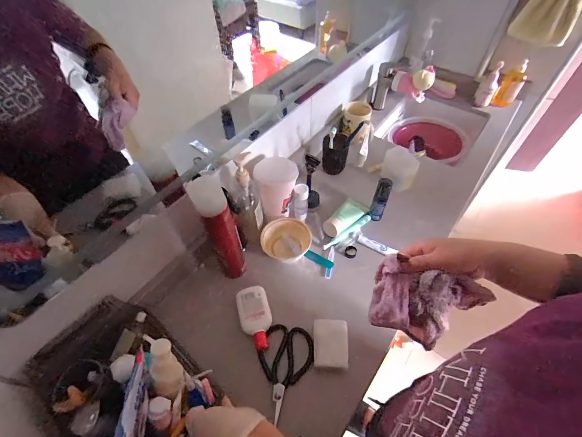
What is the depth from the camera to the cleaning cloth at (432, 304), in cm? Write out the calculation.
Edges: (380, 263), (494, 300)
Real span across the view ≈ 18.2 cm
Span in the image = √((494 − 380)² + (300 − 263)²) = 120 px
Focal length ≈ 300 px
Distance from the camera = focal length × real span ÷ span in the image = 300 × 18.2 ÷ 120 = 45.5 cm
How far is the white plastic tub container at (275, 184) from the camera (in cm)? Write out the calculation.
Edges: (274, 156), (274, 219)
Real span across the view ≈ 14.6 cm
Span in the image = 219 − 156 = 63 px
Distance from the camera = focal length × real span ÷ span in the image = 300 × 14.6 ÷ 63 = 69.5 cm
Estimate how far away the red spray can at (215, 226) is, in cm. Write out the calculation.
Edges: (197, 177), (243, 273)
Real span across the view ≈ 19.9 cm
Span in the image = √((243 − 197)² + (273 − 177)²) = 106 px
Distance from the camera = focal length × real span ÷ span in the image = 300 × 19.9 ÷ 106 = 56.3 cm
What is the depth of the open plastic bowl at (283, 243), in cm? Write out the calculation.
Edges: (260, 240), (312, 240)
Real span across the view ≈ 12.3 cm
Span in the image = 312 − 260 = 52 px
Distance from the camera = focal length × real span ÷ span in the image = 300 × 12.3 ÷ 52 = 71.0 cm
